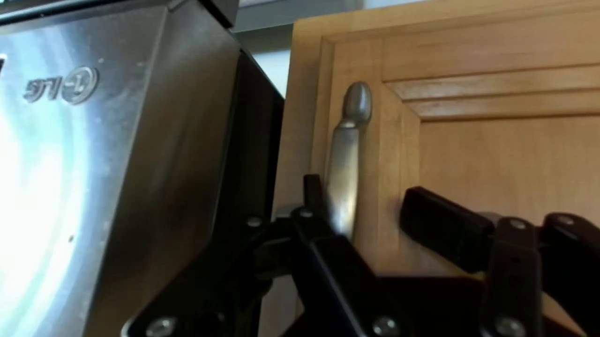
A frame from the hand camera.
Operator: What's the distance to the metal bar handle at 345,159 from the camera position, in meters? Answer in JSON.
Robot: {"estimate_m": 0.151}
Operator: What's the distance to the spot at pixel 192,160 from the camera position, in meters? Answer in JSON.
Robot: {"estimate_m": 0.141}
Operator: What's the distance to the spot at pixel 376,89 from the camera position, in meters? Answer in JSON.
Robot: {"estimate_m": 0.177}
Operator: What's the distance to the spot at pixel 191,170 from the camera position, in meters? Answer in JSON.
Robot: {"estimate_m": 0.140}
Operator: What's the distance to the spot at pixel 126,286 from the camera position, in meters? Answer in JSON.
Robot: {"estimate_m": 0.111}
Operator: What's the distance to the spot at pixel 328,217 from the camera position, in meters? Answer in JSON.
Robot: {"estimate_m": 0.142}
